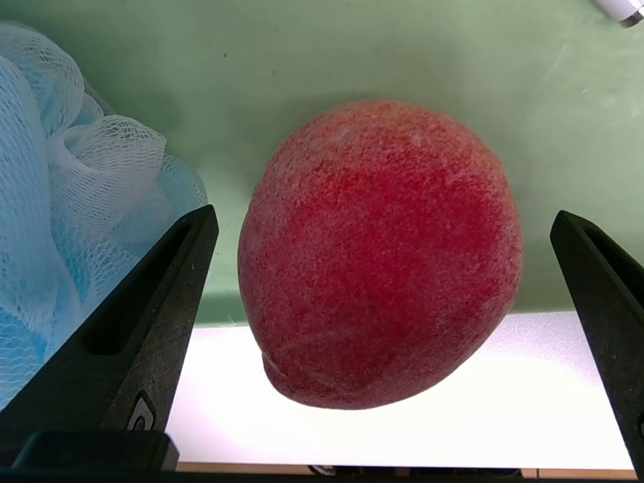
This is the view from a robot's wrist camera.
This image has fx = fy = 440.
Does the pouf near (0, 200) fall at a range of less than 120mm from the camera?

Yes.

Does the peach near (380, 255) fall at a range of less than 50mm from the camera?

No.

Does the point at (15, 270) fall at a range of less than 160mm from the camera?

Yes.

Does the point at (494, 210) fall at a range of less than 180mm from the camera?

Yes.

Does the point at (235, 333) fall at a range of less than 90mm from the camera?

No.

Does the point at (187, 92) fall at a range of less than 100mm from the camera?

No.

